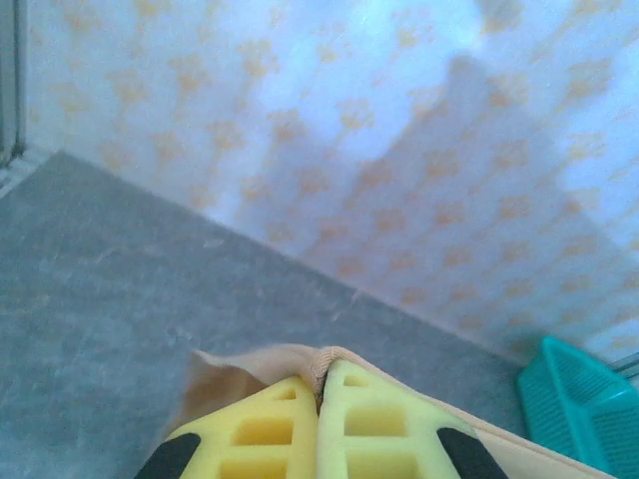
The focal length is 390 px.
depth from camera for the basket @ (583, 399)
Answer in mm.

820

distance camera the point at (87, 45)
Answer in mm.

496

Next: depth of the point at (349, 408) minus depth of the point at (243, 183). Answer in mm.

-545

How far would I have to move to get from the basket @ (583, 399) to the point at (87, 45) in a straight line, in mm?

1087

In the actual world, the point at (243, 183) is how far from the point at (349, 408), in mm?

570

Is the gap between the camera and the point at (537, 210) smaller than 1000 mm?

Yes.

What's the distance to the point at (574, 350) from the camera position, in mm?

750

